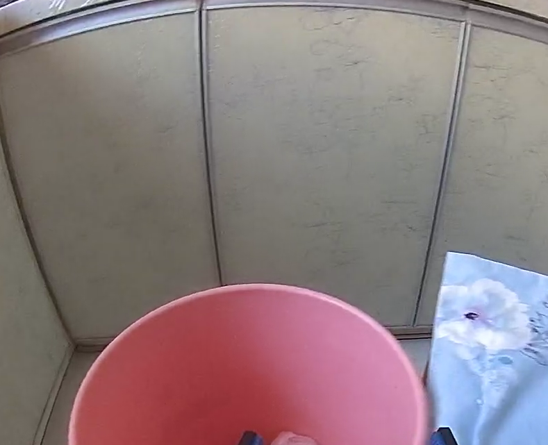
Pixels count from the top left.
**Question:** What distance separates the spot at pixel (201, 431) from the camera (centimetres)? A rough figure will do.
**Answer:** 36

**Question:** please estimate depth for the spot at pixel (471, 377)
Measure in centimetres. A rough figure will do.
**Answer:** 24

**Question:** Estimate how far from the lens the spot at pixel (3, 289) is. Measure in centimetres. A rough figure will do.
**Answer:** 66

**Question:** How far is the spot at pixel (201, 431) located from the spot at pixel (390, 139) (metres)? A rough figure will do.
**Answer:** 0.52

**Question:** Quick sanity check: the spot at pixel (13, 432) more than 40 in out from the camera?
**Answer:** no

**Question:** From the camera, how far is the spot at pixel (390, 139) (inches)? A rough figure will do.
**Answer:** 27

